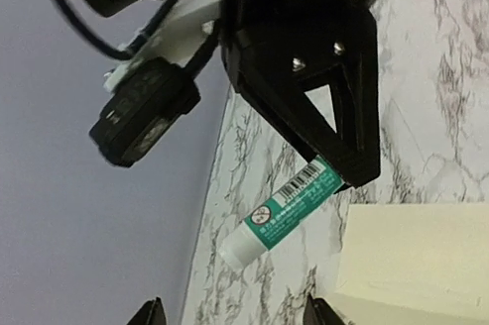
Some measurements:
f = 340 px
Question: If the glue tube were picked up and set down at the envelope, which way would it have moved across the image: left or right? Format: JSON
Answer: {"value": "right"}

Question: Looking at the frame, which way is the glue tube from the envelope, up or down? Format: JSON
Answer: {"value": "up"}

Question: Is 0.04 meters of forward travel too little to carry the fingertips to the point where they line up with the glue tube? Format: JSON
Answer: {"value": true}

